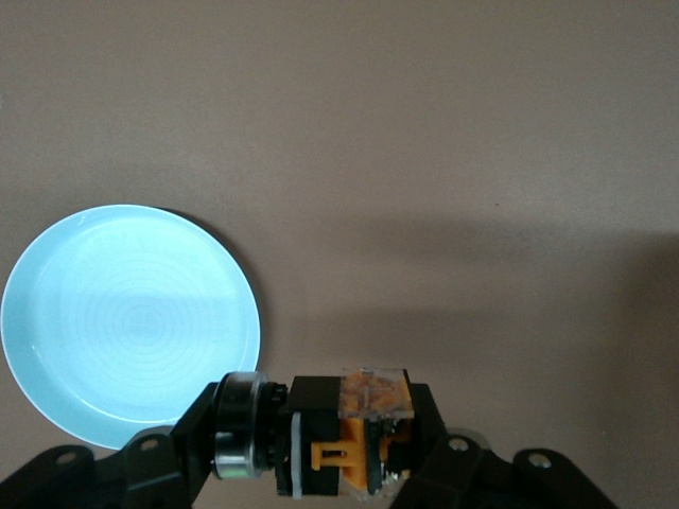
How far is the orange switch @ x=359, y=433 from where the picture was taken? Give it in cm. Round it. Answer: Maybe 13 cm.
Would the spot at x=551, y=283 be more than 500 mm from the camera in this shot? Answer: no
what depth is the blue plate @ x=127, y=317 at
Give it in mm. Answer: 310 mm, roughly.
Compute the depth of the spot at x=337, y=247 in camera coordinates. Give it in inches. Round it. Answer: I'd say 12 in.
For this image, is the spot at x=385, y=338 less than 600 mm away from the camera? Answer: yes
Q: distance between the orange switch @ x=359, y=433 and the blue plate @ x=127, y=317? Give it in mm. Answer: They're about 250 mm apart.
